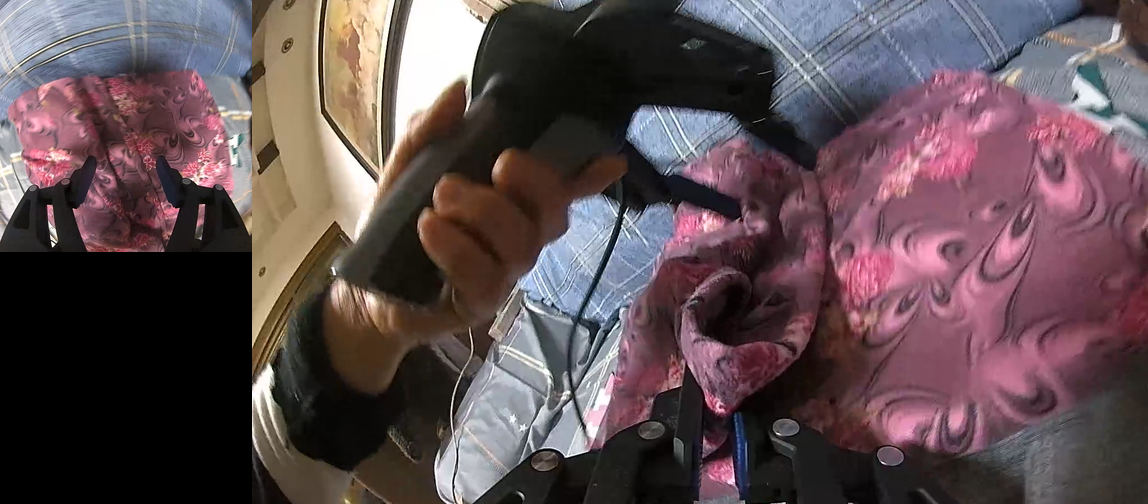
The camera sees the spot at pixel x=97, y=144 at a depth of 0.175 meters.
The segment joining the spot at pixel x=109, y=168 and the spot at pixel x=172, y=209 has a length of 0.123 meters.
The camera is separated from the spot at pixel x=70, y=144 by 0.172 meters.
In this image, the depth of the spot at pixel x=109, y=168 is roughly 0.167 meters.
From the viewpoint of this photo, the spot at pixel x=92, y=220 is 0.140 meters away.
